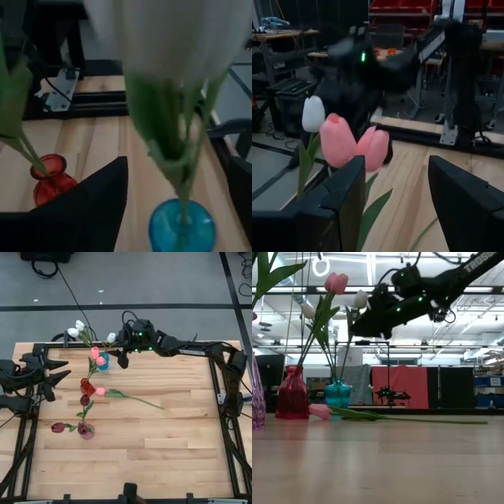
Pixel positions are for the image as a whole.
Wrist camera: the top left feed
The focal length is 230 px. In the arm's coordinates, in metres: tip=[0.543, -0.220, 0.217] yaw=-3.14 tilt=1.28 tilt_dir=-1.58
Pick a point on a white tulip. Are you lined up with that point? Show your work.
White tulip: at (170, 42)
Going straight down, the gripper lands at: (180, 165)
Gap right in the picture ~ -0.008 m
Gap up in the picture ~ 0.004 m
Picture right, in the arm's axes = (cos(yaw), sin(yaw)) = (cos(-3.14), sin(-3.14)) = (-1.000, -0.002)
Picture up, in the arm's axes = (-sin(yaw), cos(yaw)) = (0.002, -1.000)
Move = gap right * picture right + gap up * picture up = -0.008 * (-1.000, -0.002) + 0.004 * (0.002, -1.000) = (0.008, -0.004) m
Goal = tip + move = (0.543, -0.220) + (0.008, -0.004) = (0.551, -0.224) m
Length of the move = sqrt(0.008**2 + (-0.004)**2) = 0.009 m
Lined up (within 0.02 m)? 0.009 < 0.02, so yes
